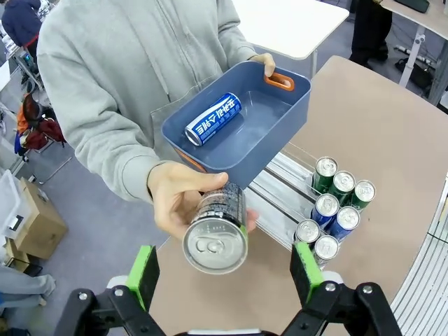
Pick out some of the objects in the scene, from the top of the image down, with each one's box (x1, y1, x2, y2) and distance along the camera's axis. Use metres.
1. white table: [233, 0, 349, 76]; 1.046 m
2. blue drink can: [185, 93, 241, 146]; 0.523 m
3. silver metal rack: [245, 152, 320, 250]; 0.674 m
4. green soda can: [312, 157, 337, 194]; 0.544 m
5. clear plastic container: [0, 170, 31, 239]; 1.341 m
6. green soda can: [328, 171, 355, 204]; 0.517 m
7. cardboard box: [15, 178, 67, 260]; 1.544 m
8. green soda can: [350, 180, 376, 211]; 0.496 m
9. blue drink can: [311, 194, 340, 230]; 0.501 m
10. blue drink can: [328, 206, 360, 241]; 0.478 m

